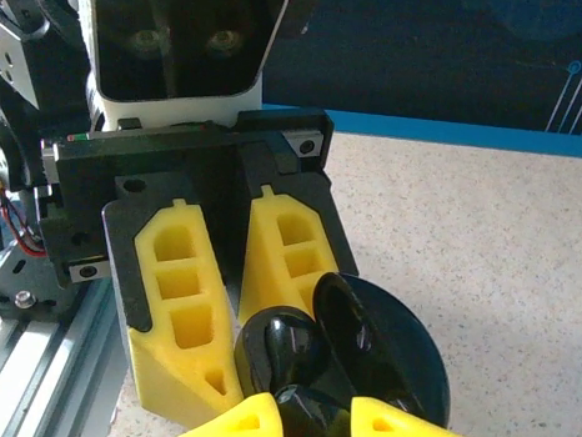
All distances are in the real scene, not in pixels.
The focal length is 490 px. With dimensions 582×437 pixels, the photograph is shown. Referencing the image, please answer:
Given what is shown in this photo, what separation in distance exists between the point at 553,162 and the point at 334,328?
61.6 cm

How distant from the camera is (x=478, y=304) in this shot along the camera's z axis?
1.378 ft

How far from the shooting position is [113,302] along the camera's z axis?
39.6 centimetres

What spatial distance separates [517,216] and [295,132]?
43.0 centimetres

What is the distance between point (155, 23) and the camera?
13.1 centimetres

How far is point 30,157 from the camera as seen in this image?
1.112ft

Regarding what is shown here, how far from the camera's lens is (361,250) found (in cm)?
46.3

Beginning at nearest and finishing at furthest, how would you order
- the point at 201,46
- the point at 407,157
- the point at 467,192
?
the point at 201,46
the point at 467,192
the point at 407,157

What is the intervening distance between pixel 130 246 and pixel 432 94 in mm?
637

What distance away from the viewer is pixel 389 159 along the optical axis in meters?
0.598

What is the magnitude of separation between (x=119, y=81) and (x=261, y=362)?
0.092 metres

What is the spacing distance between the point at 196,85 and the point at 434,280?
1.111 ft

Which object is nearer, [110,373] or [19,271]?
[110,373]

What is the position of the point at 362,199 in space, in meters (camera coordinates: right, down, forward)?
(0.078, -0.020, 0.528)

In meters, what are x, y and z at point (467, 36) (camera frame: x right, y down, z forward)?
(0.231, -0.237, 0.638)

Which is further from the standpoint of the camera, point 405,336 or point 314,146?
point 314,146

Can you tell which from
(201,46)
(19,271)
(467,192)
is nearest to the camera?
(201,46)

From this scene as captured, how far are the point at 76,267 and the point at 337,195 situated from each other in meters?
0.380

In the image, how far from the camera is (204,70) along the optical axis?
0.498 ft

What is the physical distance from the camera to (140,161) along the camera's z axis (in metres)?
0.149

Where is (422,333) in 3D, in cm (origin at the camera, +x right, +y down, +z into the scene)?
(3.0, 2.6, 10.8)

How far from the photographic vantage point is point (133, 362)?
0.395 ft

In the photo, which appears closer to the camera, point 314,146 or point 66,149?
point 66,149
